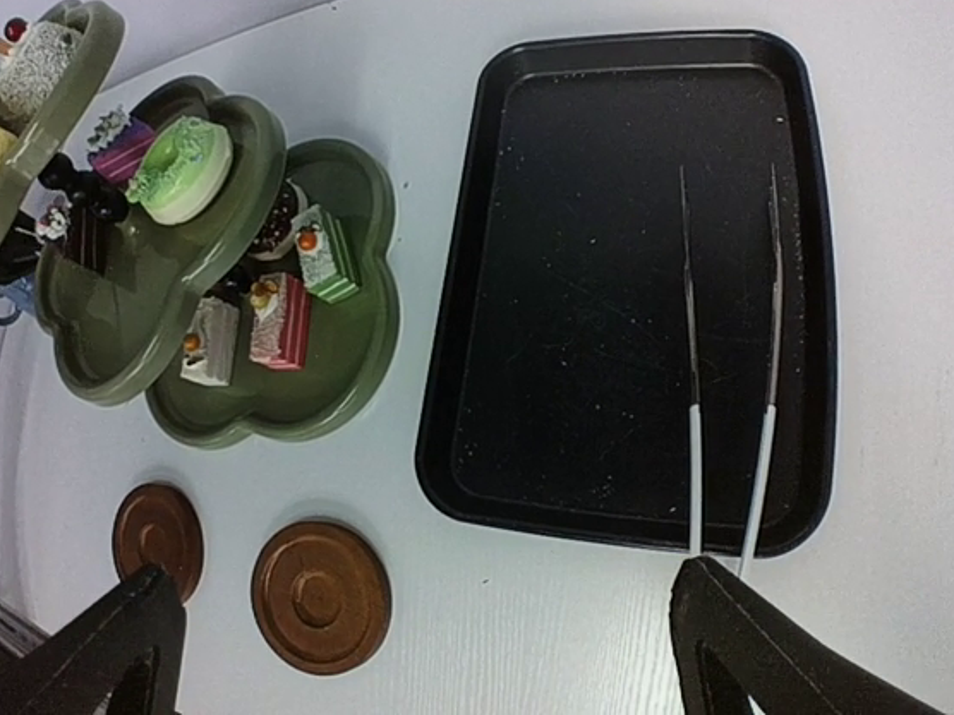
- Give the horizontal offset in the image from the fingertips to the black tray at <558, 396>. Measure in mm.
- Right by 81mm.
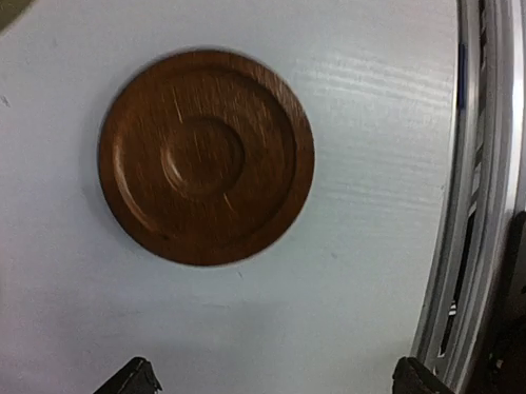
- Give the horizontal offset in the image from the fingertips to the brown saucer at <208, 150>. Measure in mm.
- Left by 36mm.
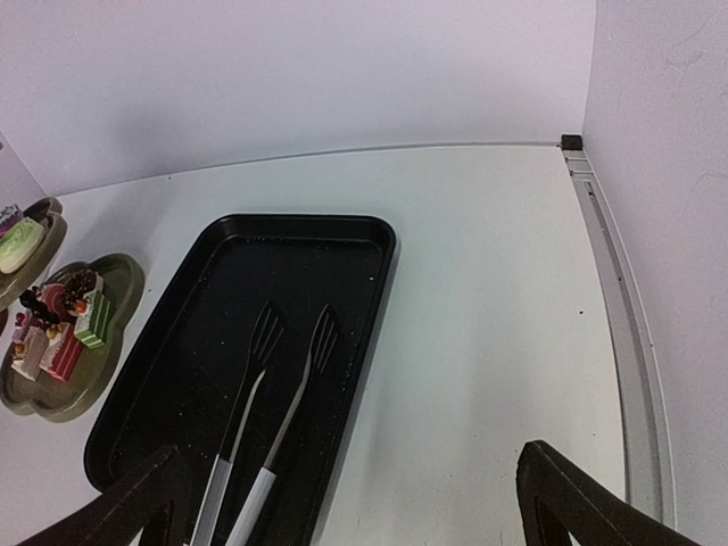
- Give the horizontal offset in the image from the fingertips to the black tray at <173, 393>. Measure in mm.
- Left by 175mm.
